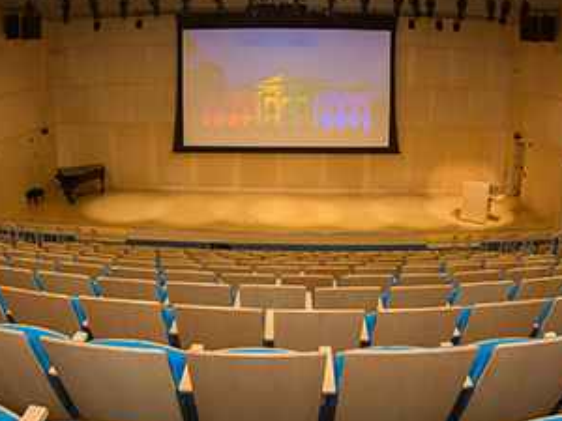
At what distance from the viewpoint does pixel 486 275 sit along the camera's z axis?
5739 millimetres

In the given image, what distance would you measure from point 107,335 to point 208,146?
42.6 ft

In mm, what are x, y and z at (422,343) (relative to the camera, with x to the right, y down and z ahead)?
(884, 818, 3593)

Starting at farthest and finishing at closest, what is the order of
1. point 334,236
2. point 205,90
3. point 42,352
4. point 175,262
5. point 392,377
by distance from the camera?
point 205,90 > point 334,236 > point 175,262 > point 42,352 > point 392,377

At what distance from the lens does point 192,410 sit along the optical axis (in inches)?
103

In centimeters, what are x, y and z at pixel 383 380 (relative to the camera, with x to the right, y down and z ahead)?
(39, 65, 223)

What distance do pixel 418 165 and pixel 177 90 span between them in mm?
7596

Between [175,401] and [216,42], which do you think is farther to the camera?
[216,42]

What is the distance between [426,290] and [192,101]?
1239cm

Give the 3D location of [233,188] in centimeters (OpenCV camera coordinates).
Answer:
(-150, -75, 1673)

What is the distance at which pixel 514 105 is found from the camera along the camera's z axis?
1622 centimetres

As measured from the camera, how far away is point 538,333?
12.6 feet

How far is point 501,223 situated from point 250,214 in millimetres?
6608

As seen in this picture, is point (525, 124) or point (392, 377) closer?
point (392, 377)

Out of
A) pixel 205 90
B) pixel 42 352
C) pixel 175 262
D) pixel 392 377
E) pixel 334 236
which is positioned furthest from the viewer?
pixel 205 90

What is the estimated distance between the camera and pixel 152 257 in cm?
824

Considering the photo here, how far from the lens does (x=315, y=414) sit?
90.7 inches

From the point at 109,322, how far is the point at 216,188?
44.1 feet

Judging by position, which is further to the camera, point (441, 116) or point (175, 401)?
point (441, 116)

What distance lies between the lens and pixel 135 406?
237cm

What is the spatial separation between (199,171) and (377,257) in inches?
323

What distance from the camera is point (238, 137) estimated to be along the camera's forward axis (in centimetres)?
1598

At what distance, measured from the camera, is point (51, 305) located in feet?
11.4
